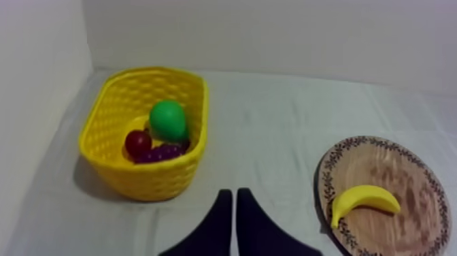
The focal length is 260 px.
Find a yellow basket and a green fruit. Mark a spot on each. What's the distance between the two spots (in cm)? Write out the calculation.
Yellow basket: pixel (137, 87), depth ≈ 46.0 cm
Green fruit: pixel (167, 116), depth ≈ 43.0 cm
Offset in the image plane ≈ 8.7 cm
Depth offset = 46.0 − 43.0 = 3.0 cm
Total distance = √(offset in the image plane² + depth offset²) = √(8.7² + 3.0²) = 9.2 cm
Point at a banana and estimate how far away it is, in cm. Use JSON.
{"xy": [370, 195], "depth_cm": 37.4}
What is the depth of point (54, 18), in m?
0.438
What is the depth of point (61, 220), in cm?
33.1
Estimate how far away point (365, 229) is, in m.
0.361
